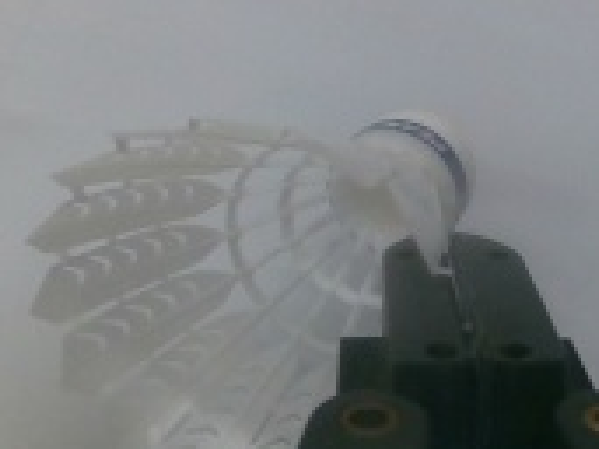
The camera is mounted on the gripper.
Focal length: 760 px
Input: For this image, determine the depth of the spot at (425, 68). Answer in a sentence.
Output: The spot at (425, 68) has a depth from the camera of 0.214 m.
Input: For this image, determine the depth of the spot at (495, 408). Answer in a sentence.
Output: The spot at (495, 408) has a depth from the camera of 0.079 m.
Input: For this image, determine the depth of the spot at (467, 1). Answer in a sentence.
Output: The spot at (467, 1) has a depth from the camera of 0.230 m.
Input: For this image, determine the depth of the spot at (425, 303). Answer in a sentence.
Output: The spot at (425, 303) has a depth from the camera of 0.098 m.
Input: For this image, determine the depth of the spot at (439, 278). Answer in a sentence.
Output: The spot at (439, 278) has a depth from the camera of 0.113 m.
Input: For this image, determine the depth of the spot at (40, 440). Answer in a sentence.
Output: The spot at (40, 440) has a depth from the camera of 0.155 m.
